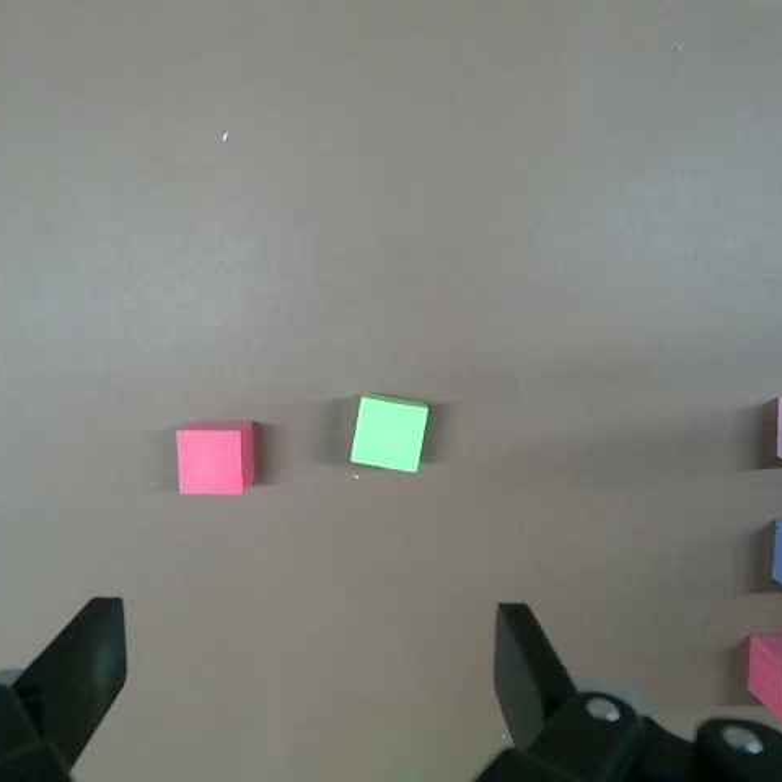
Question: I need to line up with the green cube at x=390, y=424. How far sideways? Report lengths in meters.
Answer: Estimate: 0.045 m to the right.

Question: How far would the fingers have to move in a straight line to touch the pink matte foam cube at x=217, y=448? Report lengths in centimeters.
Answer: Roughly 42.2 cm.

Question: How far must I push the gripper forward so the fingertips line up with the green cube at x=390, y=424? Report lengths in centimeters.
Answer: 39.9 cm ahead.

